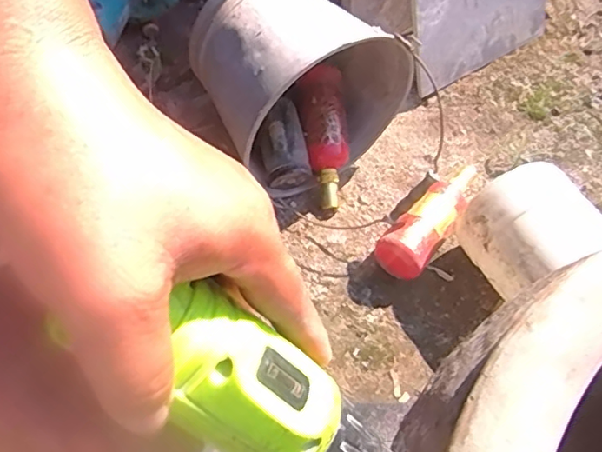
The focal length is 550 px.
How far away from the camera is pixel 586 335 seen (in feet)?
1.02

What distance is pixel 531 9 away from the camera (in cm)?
108.7

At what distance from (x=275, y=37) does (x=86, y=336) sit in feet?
2.23

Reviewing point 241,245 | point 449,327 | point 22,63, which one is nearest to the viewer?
point 22,63

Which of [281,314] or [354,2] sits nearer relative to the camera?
[281,314]

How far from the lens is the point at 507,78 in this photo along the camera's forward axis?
1.07m

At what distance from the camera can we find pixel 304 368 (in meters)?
0.22

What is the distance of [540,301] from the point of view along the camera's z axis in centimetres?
32.9

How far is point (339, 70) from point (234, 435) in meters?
0.80

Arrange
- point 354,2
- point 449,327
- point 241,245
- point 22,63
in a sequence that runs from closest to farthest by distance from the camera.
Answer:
point 22,63
point 241,245
point 449,327
point 354,2

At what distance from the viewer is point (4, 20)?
148 mm

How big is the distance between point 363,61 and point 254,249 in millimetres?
743

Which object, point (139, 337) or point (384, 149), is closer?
point (139, 337)

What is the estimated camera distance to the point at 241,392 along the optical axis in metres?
0.20

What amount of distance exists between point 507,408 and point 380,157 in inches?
29.03

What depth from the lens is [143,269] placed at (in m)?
0.15

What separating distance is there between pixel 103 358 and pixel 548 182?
73.3 centimetres

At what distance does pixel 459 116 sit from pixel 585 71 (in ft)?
0.90

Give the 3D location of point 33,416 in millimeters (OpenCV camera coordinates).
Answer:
(-97, 69, 200)

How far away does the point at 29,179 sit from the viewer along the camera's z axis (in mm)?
144

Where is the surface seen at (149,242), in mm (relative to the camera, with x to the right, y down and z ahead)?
(-42, 5, 153)

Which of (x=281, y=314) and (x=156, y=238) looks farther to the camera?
(x=281, y=314)

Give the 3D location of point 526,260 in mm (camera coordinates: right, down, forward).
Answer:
(289, 44, 707)
